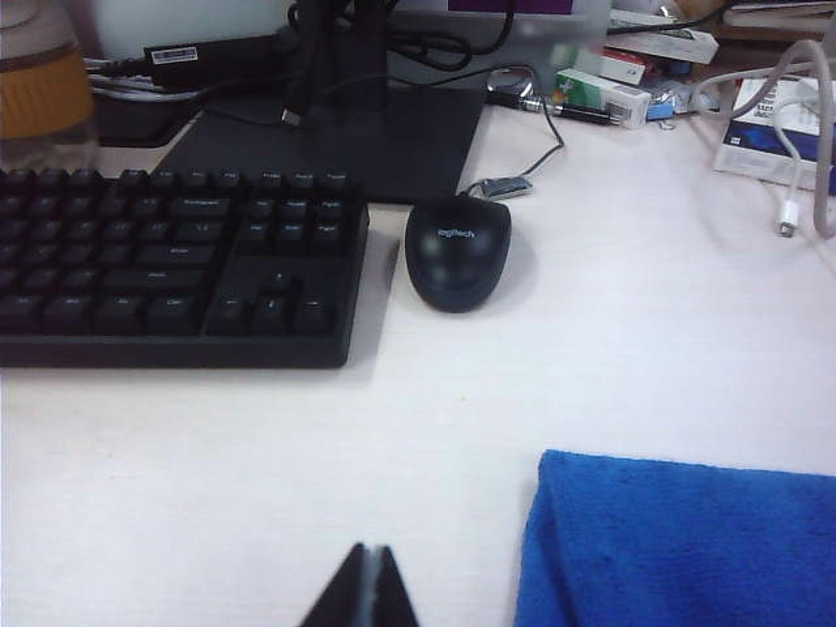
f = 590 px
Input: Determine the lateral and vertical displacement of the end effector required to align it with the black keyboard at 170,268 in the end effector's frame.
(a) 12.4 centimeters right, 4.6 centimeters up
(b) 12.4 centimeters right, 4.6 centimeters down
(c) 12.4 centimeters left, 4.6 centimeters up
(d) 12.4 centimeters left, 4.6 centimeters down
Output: (d)
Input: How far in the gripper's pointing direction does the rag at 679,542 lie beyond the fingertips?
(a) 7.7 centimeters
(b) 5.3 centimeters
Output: (a)
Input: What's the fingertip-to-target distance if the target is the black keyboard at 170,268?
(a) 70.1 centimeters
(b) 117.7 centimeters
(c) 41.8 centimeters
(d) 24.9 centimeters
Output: (d)
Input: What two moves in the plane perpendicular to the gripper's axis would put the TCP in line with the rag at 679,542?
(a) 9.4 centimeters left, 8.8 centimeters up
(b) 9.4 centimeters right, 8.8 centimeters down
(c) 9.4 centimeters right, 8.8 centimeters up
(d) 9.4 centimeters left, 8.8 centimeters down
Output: (b)
